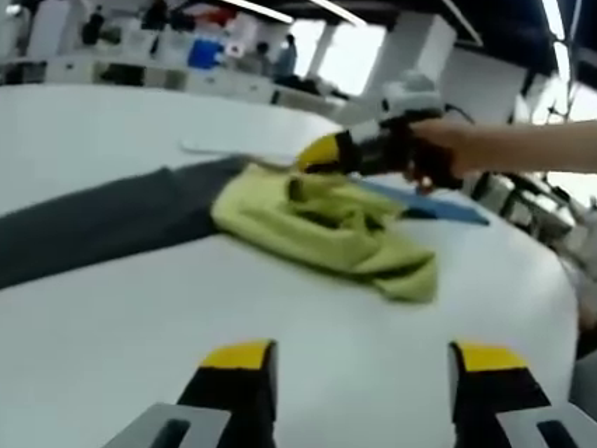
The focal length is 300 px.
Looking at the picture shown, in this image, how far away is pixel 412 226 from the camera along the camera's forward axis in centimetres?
44.3

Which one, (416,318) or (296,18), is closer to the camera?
(416,318)

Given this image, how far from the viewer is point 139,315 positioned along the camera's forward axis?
17.2cm

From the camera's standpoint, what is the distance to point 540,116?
307.4cm

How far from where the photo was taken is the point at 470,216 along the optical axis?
0.59 meters

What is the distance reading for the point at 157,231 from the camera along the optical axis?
0.817ft

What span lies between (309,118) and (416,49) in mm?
3610

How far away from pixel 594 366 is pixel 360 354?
27.8cm

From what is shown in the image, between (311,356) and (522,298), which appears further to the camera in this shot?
(522,298)

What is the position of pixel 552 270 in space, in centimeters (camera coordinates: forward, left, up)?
(45.2, -52.8, -10.6)

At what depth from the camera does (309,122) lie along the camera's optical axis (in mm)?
1012

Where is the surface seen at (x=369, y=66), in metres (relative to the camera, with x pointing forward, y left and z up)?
(4.568, -1.126, 2.758)

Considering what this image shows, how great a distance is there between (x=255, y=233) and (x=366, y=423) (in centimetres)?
18.9

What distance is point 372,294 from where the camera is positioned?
264 mm

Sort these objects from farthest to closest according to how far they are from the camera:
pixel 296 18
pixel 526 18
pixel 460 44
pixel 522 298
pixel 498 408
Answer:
1. pixel 296 18
2. pixel 460 44
3. pixel 526 18
4. pixel 522 298
5. pixel 498 408

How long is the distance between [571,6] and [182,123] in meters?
3.52

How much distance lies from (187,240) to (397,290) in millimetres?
196

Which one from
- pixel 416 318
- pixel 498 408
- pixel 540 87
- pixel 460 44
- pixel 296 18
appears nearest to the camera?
pixel 498 408

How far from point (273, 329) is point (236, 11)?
22.201ft

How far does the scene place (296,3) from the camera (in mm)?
4967

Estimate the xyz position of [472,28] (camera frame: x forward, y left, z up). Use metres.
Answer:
(3.171, -2.442, 2.982)

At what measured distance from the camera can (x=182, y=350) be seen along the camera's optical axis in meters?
0.16
